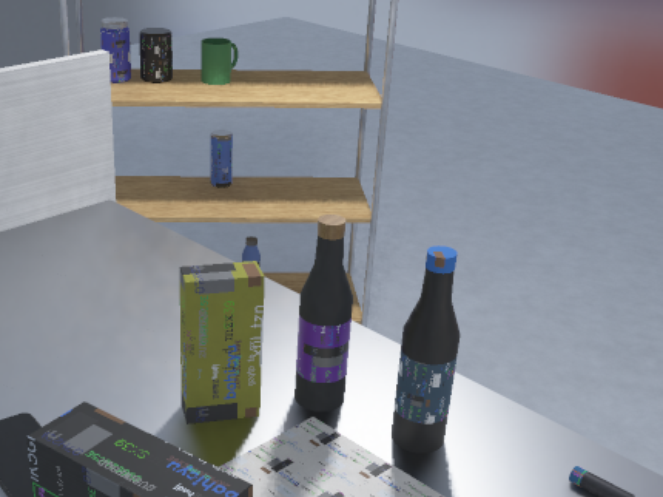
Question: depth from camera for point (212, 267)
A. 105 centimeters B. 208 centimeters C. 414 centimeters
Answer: A. 105 centimeters

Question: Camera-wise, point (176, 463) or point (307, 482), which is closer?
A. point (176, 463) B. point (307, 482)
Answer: A. point (176, 463)

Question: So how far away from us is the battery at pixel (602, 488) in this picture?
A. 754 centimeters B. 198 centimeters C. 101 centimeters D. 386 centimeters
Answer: C. 101 centimeters

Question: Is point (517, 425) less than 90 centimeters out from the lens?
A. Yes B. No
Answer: B. No

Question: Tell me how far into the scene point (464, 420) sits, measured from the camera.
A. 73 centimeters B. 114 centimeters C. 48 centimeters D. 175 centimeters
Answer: B. 114 centimeters

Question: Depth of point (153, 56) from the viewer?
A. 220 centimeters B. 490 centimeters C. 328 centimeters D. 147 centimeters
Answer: A. 220 centimeters

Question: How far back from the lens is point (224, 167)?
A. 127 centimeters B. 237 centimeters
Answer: B. 237 centimeters

